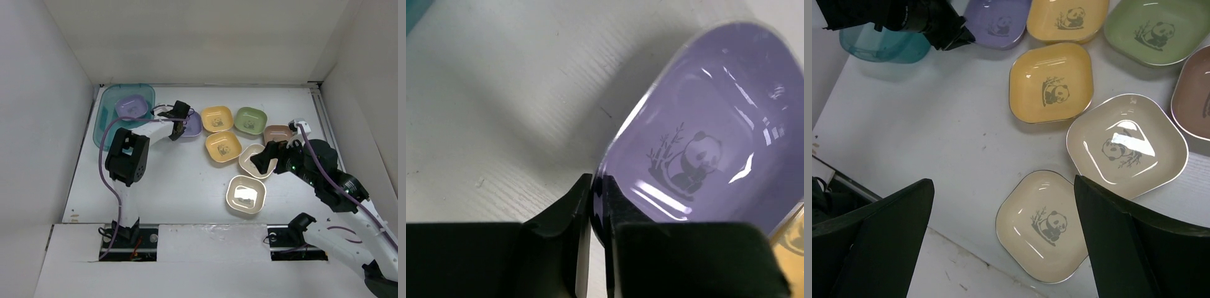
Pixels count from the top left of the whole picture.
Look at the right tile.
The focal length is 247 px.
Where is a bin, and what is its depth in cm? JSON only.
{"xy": [880, 43], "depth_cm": 65.4}
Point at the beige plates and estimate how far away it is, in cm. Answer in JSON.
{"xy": [1045, 223], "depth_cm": 39.2}
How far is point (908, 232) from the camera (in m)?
0.113
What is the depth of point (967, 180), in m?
0.462
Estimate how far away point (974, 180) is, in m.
0.457
